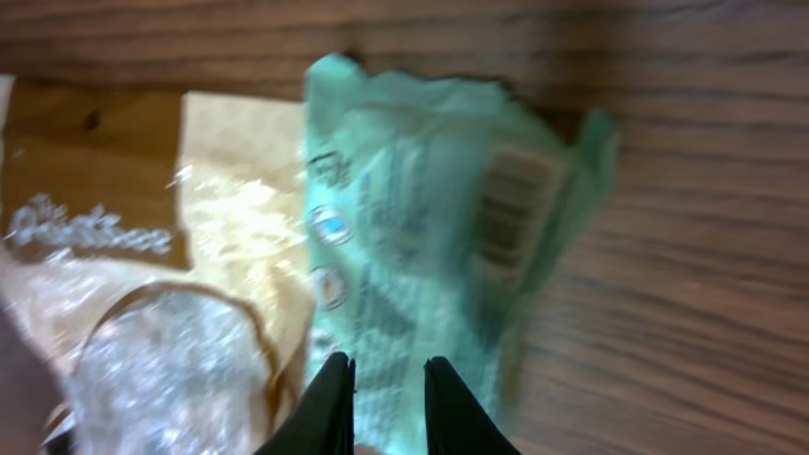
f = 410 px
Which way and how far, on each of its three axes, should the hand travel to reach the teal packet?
12 mm right, 38 mm up, 18 mm forward
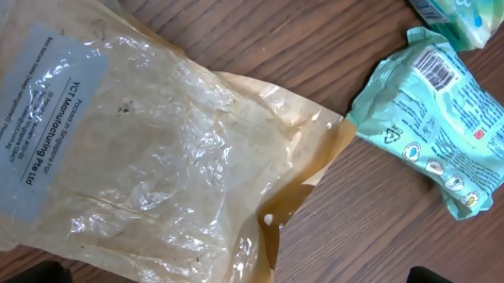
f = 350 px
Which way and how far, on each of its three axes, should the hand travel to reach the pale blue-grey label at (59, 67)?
71 mm left, 44 mm up, 72 mm forward
